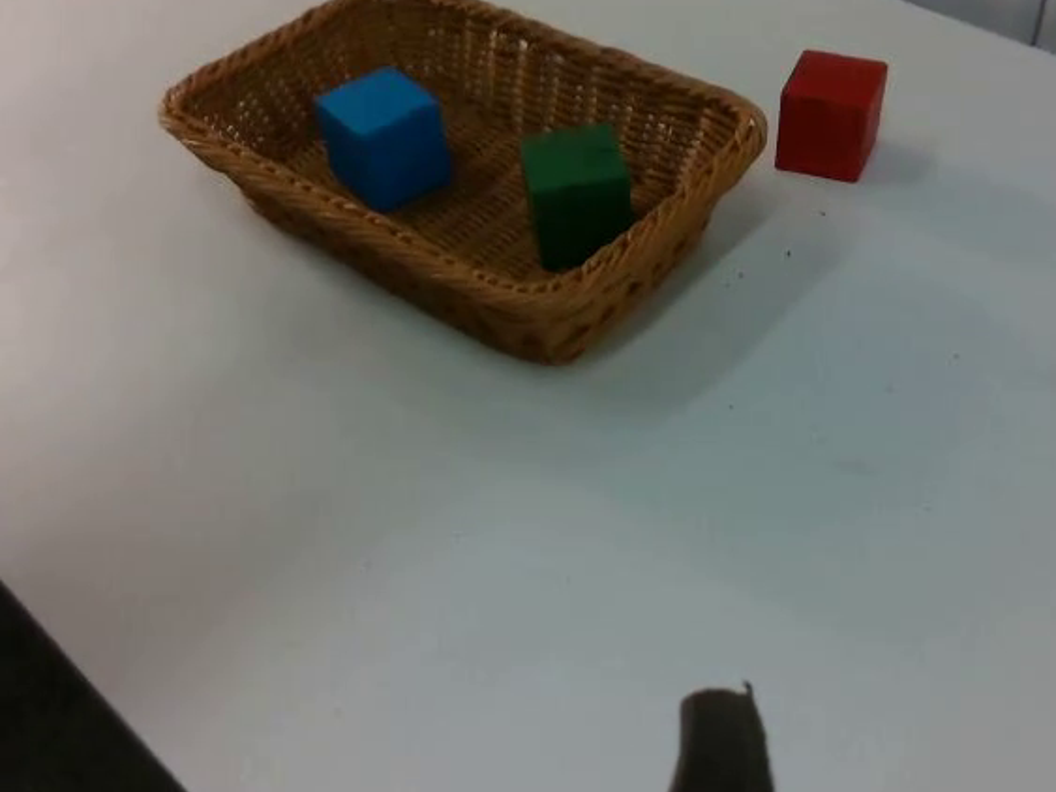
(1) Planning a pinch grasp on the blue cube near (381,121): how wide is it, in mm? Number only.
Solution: 69
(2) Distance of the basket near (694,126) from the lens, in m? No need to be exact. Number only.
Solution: 0.61
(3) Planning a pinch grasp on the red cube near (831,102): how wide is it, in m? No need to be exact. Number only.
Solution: 0.05
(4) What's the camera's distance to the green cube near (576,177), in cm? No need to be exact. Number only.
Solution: 56
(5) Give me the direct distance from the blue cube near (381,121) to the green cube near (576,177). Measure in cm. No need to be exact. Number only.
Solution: 12
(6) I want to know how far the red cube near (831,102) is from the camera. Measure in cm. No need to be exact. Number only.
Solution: 62
